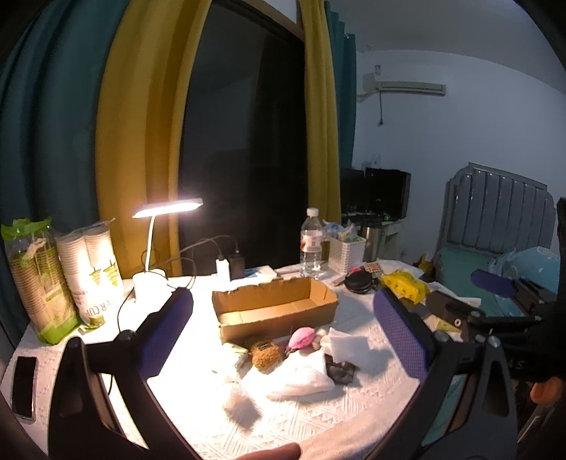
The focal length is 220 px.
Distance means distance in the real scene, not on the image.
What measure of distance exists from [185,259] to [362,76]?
8.518 feet

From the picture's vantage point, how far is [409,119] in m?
1.83

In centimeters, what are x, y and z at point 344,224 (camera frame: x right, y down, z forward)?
(46.4, -2.9, 153.5)

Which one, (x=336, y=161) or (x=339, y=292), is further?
(x=336, y=161)

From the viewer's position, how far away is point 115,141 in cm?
44.1

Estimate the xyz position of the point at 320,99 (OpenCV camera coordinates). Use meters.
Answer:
(0.227, -0.746, 1.085)

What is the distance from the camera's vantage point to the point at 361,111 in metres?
2.14

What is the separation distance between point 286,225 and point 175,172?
78.2 centimetres

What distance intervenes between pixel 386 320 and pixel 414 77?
2640 mm

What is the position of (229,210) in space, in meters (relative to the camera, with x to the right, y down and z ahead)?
(-0.251, -0.090, 1.035)

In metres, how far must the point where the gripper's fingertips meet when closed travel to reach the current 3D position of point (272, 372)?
0.28

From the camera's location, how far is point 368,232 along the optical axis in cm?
73.8

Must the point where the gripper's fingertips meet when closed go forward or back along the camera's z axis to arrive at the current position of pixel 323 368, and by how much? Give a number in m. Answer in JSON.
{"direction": "forward", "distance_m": 0.167}

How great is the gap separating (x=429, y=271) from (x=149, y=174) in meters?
2.35

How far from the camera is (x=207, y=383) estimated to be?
0.28m

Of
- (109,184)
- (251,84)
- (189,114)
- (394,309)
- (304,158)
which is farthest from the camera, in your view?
(304,158)

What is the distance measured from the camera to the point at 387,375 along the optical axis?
29.0 centimetres

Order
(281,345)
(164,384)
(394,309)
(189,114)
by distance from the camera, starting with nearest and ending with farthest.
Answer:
(394,309) < (164,384) < (281,345) < (189,114)

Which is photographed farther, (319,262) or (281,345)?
(319,262)

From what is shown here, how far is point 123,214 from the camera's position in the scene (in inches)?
20.31

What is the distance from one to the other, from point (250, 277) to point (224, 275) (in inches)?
3.34

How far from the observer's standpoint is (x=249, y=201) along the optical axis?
43.25 inches

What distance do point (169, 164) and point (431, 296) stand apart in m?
0.70

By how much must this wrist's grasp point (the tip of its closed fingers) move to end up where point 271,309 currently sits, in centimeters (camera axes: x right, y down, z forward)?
(-2.4, 16.3, 37.4)

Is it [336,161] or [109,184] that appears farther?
[336,161]

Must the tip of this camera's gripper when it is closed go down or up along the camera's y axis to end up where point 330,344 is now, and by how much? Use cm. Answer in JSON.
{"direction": "down", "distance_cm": 15.7}

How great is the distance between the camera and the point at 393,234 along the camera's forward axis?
2000 millimetres
